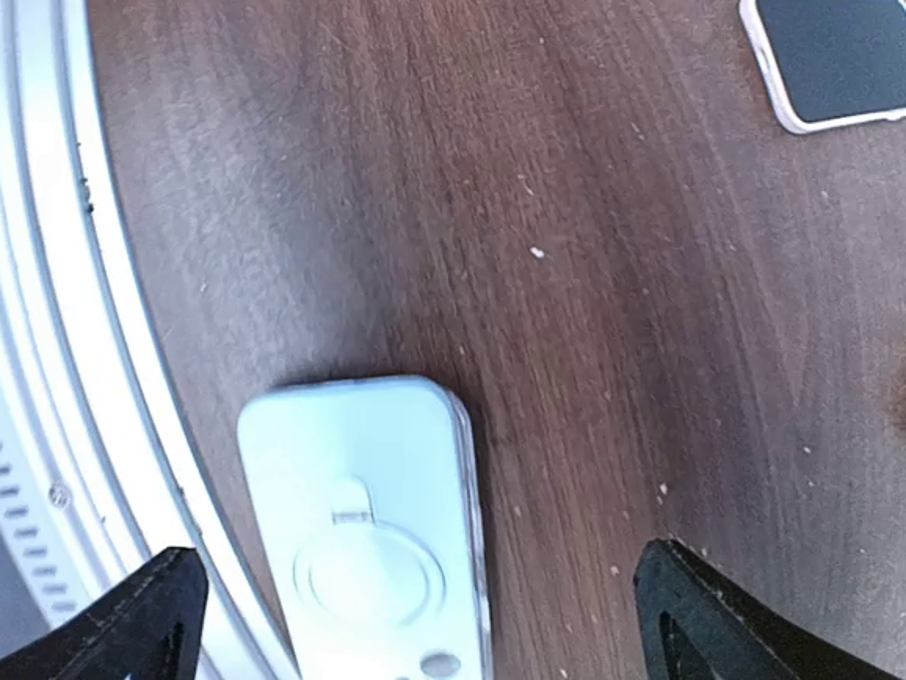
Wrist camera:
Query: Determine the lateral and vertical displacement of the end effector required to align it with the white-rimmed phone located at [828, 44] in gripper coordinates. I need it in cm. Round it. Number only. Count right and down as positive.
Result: 21, -13
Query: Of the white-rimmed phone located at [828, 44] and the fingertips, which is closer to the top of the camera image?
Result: the white-rimmed phone located at [828, 44]
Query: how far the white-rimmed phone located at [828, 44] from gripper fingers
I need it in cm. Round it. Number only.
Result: 30
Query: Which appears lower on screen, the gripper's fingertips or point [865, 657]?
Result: point [865, 657]
